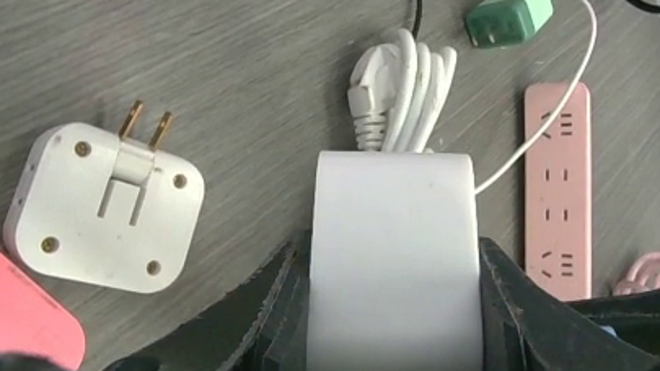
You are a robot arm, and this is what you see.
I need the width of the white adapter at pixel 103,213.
0.065 metres.

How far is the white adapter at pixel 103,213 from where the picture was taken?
0.238 metres.

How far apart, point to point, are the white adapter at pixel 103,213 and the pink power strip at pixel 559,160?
0.306 metres.

